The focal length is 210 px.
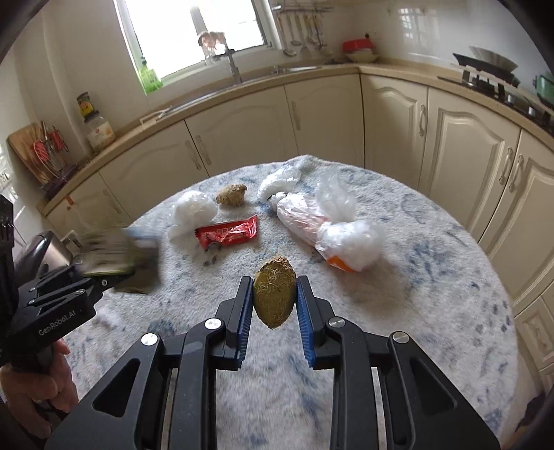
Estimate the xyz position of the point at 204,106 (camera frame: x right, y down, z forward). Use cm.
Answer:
(-25.5, -45.9, 69.3)

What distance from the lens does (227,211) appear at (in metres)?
0.272

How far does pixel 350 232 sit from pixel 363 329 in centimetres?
7.6

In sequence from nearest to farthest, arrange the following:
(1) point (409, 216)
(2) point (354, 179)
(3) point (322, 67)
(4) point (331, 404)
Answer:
1. (4) point (331, 404)
2. (1) point (409, 216)
3. (2) point (354, 179)
4. (3) point (322, 67)

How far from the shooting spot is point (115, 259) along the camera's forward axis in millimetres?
137

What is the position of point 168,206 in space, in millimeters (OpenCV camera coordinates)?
(-171, -35, 326)

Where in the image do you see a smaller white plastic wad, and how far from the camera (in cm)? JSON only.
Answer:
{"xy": [275, 179], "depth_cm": 25.0}

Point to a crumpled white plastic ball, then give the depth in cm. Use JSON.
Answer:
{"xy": [192, 211], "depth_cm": 23.6}

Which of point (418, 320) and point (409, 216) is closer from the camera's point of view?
point (418, 320)

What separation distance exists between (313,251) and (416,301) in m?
0.107

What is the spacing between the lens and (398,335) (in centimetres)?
6.3

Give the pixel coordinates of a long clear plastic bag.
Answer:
(321, 225)

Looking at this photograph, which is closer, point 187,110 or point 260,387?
point 260,387

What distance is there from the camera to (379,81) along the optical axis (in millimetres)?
718

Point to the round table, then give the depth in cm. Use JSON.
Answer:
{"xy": [432, 305], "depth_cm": 12.8}

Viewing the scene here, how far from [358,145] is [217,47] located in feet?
3.189

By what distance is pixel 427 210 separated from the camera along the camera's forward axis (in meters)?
0.193

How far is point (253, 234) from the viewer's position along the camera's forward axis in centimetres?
22.6

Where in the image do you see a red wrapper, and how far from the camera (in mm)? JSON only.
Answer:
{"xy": [228, 232], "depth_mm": 237}

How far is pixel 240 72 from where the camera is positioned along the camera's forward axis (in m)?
1.100

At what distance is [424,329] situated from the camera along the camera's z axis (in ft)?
0.388

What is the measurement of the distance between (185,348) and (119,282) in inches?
4.73
